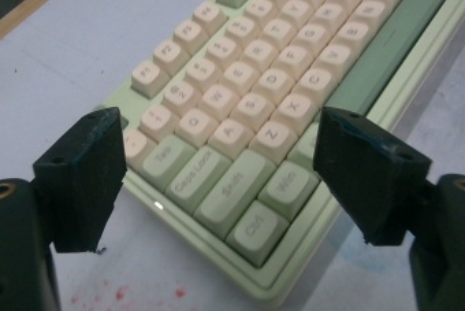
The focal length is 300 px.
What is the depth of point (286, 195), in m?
0.124
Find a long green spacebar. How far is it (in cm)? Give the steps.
Pixel: (367, 78)
Opposite edges: (378, 34), (405, 55)
Size in the image = √((405 − 378)² + (55 − 34)²) = 34 px
Real size ≈ 1.7 cm
Depth = focal length × real size / size in the image = 300 × 1.7 / 34 = 15.0 cm
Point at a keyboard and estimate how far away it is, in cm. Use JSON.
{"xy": [285, 48], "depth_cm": 16.4}
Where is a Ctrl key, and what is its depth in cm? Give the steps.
Pixel: (255, 237)
Opposite edges: (242, 254), (271, 211)
Size in the image = √((271 − 242)² + (254 − 211)²) = 52 px
Real size ≈ 2.1 cm
Depth = focal length × real size / size in the image = 300 × 2.1 / 52 = 12.1 cm
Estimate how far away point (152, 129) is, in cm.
15.5
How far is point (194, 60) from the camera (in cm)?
18.0
